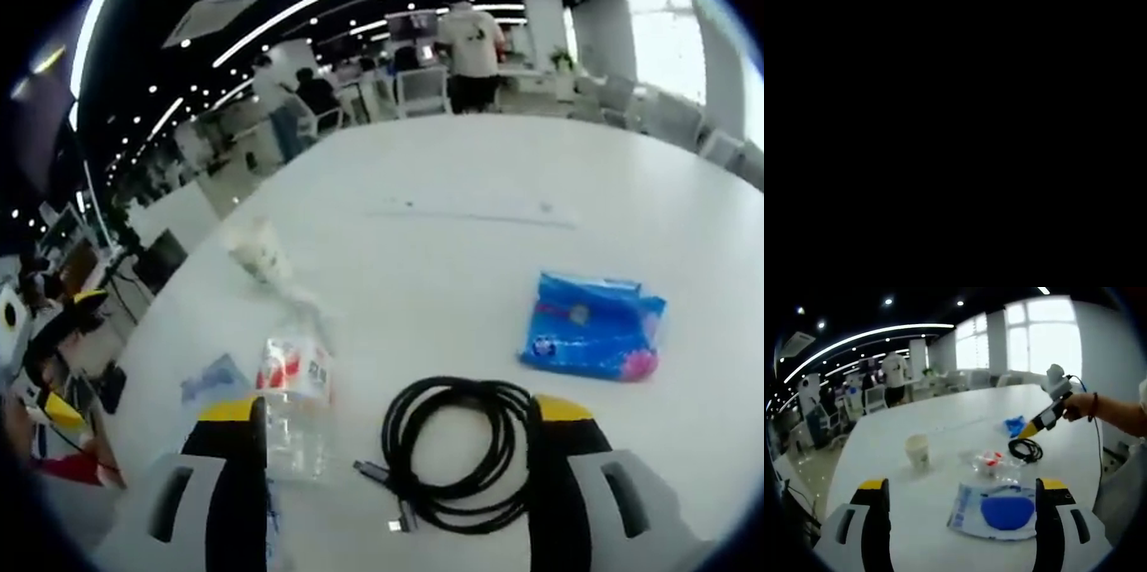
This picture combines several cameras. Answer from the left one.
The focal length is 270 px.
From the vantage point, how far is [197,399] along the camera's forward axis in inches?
8.97

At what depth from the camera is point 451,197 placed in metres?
0.370

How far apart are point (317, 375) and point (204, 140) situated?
5.973 m

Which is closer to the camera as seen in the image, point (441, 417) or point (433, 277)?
point (441, 417)

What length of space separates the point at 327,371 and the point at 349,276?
0.131 meters

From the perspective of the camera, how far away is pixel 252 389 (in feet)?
0.765

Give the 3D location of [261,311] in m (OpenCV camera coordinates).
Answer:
(-0.151, 0.032, 0.310)

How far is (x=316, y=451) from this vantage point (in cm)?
17.3

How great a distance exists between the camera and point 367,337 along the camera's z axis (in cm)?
24.5

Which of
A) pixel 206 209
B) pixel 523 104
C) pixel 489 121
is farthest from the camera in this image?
pixel 523 104

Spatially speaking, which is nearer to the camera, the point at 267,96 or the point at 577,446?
the point at 577,446

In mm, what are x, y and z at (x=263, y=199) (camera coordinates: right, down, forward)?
(-295, -215, 595)

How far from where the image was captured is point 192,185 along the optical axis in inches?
59.53

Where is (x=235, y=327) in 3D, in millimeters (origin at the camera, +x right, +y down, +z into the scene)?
(-187, 53, 305)

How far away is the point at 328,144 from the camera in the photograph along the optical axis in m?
0.802

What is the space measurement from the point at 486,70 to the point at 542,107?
653mm

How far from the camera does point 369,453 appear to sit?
0.171 m

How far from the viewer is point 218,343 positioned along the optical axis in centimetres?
29.3

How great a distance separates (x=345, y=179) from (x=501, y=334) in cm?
44.4

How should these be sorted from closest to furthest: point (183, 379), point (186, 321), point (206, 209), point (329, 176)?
point (183, 379)
point (186, 321)
point (329, 176)
point (206, 209)

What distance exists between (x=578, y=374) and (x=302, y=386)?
0.685 feet

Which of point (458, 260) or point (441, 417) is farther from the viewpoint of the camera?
point (458, 260)

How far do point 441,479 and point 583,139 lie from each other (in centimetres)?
72.5
